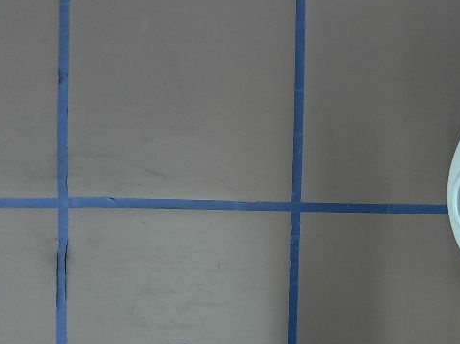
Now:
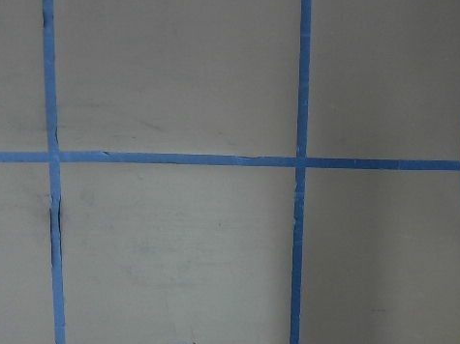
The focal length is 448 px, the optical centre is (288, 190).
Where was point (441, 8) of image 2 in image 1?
[423, 65]
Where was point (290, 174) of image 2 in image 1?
[286, 218]
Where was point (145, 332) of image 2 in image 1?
out of view
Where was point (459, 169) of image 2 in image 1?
[445, 212]
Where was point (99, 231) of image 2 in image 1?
[103, 273]
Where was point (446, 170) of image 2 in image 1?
[433, 213]
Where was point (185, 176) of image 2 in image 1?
[187, 220]
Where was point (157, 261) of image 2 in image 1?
[158, 302]
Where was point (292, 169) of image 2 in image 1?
[288, 213]
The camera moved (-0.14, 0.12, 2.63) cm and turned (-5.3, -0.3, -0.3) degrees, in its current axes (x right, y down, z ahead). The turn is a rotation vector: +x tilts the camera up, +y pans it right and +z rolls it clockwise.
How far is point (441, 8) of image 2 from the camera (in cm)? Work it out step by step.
Match in image 1: (423, 65)
Lens distortion: small
With the camera's turn undone = (423, 65) rotated by (5.3, 0.3, 0.3) degrees = (431, 20)
Disparity in y = 20 - 8 = 12 px
Pixels from centre = 20 - 190 = -170 px
Depth = (focal length * move down - pixels from centre * move ahead) / disparity = (448 * 0.12 - (-170) * 2.63) / 12 = (53.76 - (-447.1)) / 12 = 500.86 / 12 = 41.7 cm
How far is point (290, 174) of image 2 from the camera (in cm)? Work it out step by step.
Match in image 1: (286, 218)
Lens distortion: small
With the camera's turn undone = (286, 218) rotated by (5.3, 0.3, 0.3) degrees = (288, 177)
Disparity in y = 177 - 174 = 3 px, too small to triangulate
Estimated depth ~ 44.3 cm
